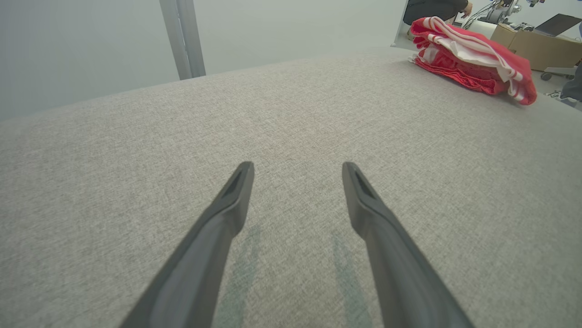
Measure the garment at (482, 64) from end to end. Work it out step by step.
True span ≈ 18.2 cm
Edges: (414, 34), (534, 87)
Span in pixels = √((534 − 414)² + (87 − 34)²) = 131 px
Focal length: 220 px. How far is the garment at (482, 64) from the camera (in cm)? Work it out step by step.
Distance from the camera = focal length × true span / span in pixels = 220 × 18.2 / 131 = 30.6 cm
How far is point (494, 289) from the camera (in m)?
0.12
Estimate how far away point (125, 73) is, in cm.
50.3
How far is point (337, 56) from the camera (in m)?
0.43
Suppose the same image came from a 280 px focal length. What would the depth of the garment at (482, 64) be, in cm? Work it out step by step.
Distance from the camera = focal length × true span / span in pixels = 280 × 18.2 / 131 = 38.9 cm
